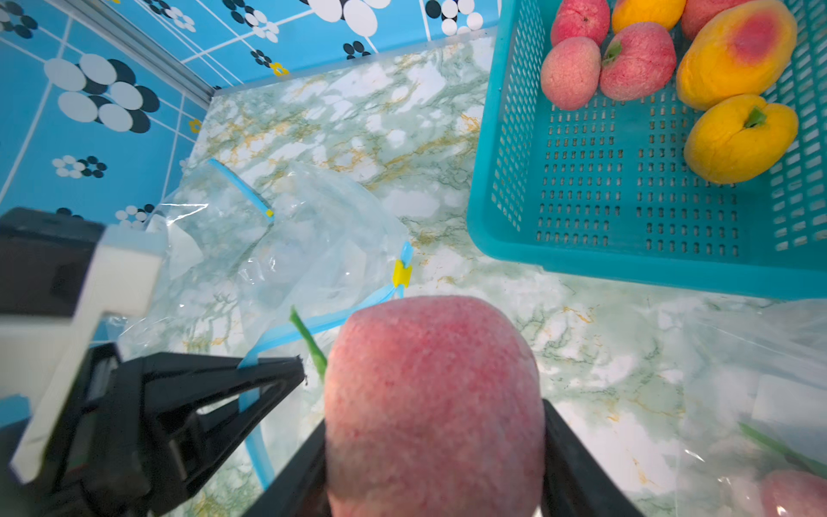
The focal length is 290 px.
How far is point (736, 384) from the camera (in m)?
0.231
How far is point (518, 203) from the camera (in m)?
0.301
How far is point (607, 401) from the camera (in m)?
0.255
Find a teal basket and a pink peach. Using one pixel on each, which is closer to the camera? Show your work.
Teal basket: at (582, 268), depth ≈ 19.5 cm
Pink peach: at (433, 393), depth ≈ 6.5 cm
Compare the depths: 6.5 < 19.5
Closer: pink peach
